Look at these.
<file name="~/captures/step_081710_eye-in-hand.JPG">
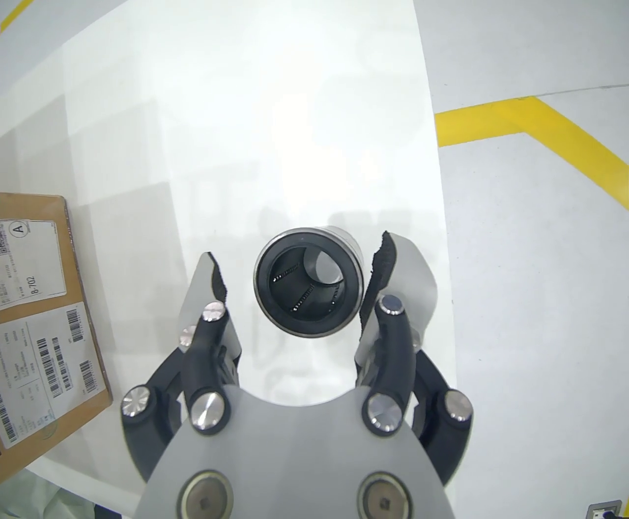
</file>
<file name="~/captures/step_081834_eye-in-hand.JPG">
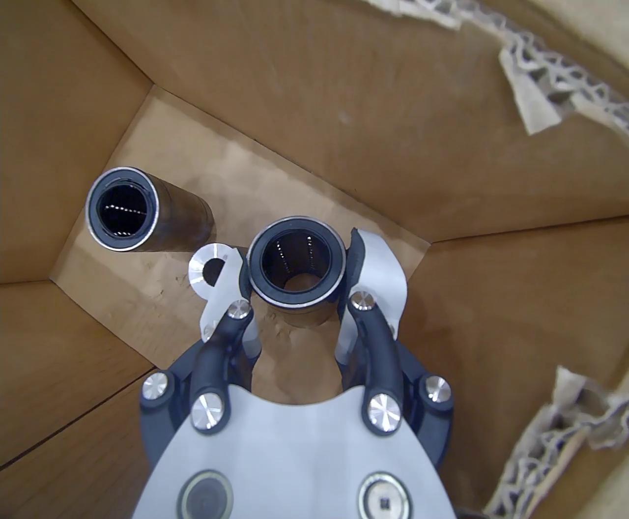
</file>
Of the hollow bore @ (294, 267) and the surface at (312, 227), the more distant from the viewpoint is the hollow bore @ (294, 267).
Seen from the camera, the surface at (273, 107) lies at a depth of 0.124 m.
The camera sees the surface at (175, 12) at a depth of 0.088 m.
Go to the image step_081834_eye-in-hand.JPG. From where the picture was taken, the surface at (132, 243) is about 0.133 m away.
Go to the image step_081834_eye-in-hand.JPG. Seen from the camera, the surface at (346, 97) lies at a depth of 0.084 m.
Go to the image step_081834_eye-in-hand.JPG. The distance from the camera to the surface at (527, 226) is 0.090 m.
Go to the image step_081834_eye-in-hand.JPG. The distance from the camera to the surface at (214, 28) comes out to 0.086 m.
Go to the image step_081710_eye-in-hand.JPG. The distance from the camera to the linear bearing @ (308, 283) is 0.154 m.
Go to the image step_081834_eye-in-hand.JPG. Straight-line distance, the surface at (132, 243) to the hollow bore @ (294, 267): 0.098 m.
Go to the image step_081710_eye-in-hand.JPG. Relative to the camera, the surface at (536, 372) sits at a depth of 0.621 m.
